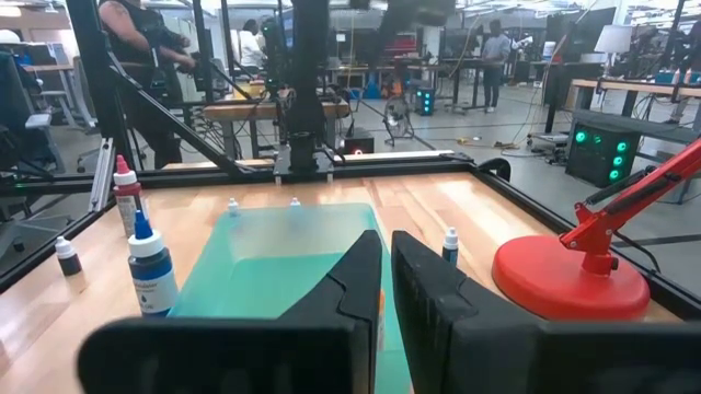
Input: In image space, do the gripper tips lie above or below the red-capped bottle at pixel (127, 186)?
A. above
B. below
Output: B
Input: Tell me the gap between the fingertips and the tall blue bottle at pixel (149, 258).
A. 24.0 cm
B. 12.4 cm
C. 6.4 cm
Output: A
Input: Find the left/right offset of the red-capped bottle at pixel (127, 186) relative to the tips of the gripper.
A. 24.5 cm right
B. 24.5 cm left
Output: B
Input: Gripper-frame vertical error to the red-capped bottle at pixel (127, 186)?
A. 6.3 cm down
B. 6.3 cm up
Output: A
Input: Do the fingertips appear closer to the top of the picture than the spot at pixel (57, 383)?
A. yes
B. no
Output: A
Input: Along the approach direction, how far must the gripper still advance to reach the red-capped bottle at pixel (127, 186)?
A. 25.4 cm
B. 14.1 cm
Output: A
